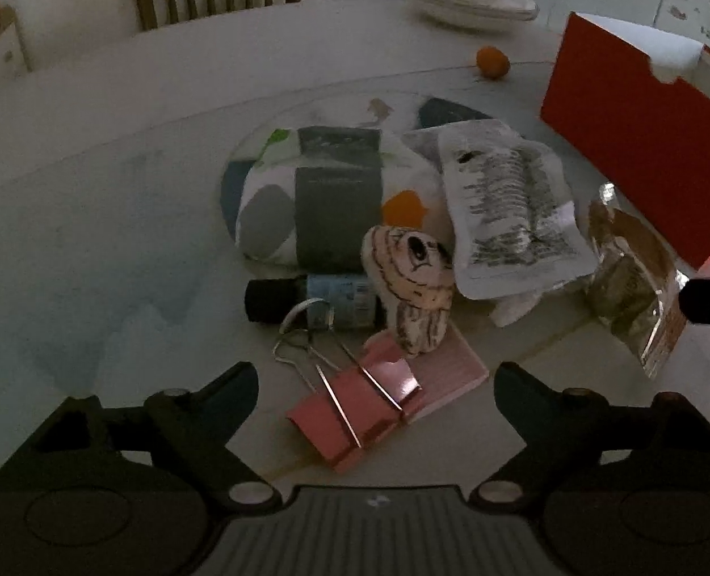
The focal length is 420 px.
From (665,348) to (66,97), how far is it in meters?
0.60

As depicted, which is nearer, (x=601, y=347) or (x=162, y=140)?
(x=601, y=347)

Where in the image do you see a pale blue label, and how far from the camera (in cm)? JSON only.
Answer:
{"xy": [319, 300], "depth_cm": 18.6}

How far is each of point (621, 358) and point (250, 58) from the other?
17.52 inches

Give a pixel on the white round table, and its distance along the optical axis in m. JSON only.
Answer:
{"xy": [97, 161], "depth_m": 0.296}

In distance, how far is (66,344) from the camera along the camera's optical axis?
19.7cm

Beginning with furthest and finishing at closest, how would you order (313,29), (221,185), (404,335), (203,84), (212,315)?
(313,29) → (203,84) → (221,185) → (212,315) → (404,335)

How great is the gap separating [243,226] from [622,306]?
7.98 inches

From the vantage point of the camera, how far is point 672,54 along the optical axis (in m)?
0.35

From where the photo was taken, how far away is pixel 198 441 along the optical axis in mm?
77

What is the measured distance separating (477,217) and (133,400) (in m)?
0.19

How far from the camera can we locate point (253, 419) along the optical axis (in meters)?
0.18

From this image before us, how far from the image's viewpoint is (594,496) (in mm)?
53

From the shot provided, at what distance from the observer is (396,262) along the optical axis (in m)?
0.17

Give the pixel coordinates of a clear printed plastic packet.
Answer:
[512,212]

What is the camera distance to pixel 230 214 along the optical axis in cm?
25.8

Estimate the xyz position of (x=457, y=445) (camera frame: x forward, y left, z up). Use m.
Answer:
(0.177, -0.045, -0.070)

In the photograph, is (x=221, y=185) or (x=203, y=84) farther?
(x=203, y=84)

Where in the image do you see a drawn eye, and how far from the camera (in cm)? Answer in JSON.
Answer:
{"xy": [417, 248], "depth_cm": 17.8}

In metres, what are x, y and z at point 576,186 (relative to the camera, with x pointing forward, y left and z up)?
(0.289, -0.170, 0.078)

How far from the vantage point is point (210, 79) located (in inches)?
14.91
